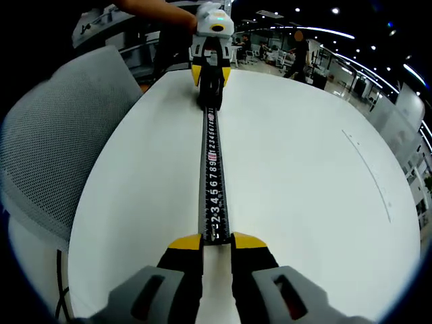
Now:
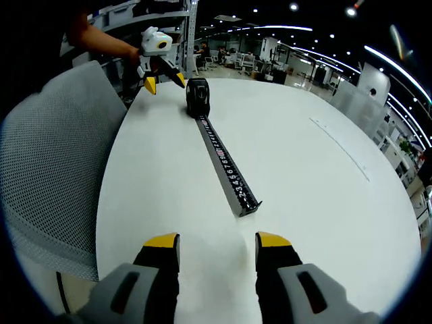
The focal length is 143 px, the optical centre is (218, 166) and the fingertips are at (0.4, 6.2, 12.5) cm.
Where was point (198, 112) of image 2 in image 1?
[208, 104]
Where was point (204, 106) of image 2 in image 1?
[215, 98]
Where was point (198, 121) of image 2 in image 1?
[205, 114]
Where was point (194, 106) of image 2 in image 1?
[204, 97]
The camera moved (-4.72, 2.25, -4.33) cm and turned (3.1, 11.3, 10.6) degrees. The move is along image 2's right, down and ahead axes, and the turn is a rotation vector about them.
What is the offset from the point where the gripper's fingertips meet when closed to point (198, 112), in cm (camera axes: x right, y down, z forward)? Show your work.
In image 1: (208, 104)
Lens distortion: small
Without the rotation = (208, 104) rotated by (-3.1, -11.3, -10.6) degrees = (169, 116)
Disparity in x = 169 - 198 = -29 px
Pixels from centre = 169 - 218 = -49 px
Depth = (focal length * move right - pixels from centre * move ahead) / disparity = (143 * (-4.72) - (-49) * (-4.33)) / (-29) = (-674.96 - 212.17) / (-29) = -887.13 / (-29) = 30.6 cm
Right of the camera: about -4.5 cm
Down from the camera: about -12.4 cm
From the fingertips = (right, down, depth) - fingertips = (-4.5, -12.4, 30.6) - (0.4, 6.2, 12.5) = (-4.9, -18.6, 18.1) cm
Would the fingertips close on that exact spot? no
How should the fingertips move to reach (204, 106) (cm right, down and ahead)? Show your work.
In image 1: (215, 98)
Lens distortion: small
Without the rotation = (215, 98) rotated by (-3.1, -11.3, -10.6) degrees = (175, 110)
Disparity in x = 175 - 204 = -29 px
Pixels from centre = 175 - 218 = -43 px
Depth = (focal length * move right - pixels from centre * move ahead) / disparity = (143 * (-4.72) - (-43) * (-4.33)) / (-29) = (-674.96 - 186.19) / (-29) = -861.15 / (-29) = 29.7 cm
Right of the camera: about -3.2 cm
Down from the camera: about -13.3 cm
From the fingertips = (right, down, depth) - fingertips = (-3.2, -13.3, 29.7) - (0.4, 6.2, 12.5) = (-3.6, -19.5, 17.2) cm
Would the fingertips close on that exact spot? no
